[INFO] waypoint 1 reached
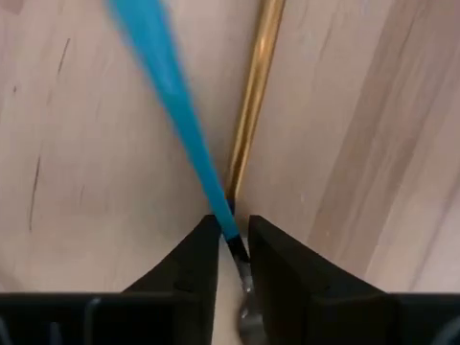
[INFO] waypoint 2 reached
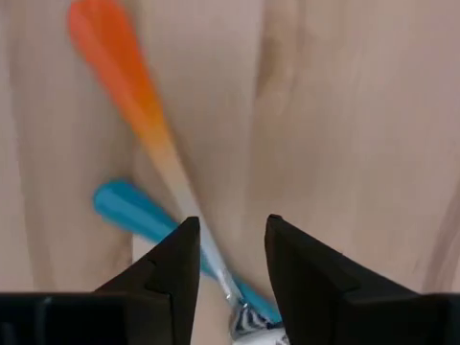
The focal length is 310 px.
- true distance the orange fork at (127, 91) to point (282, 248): 0.07 metres
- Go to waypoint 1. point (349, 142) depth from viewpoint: 0.11 metres
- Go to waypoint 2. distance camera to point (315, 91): 0.12 metres
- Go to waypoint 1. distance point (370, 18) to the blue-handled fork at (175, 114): 0.07 metres
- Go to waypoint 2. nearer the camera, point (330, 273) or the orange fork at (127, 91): point (330, 273)
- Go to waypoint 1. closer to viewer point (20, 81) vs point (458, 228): point (20, 81)
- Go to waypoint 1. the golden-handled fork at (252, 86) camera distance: 0.10 metres
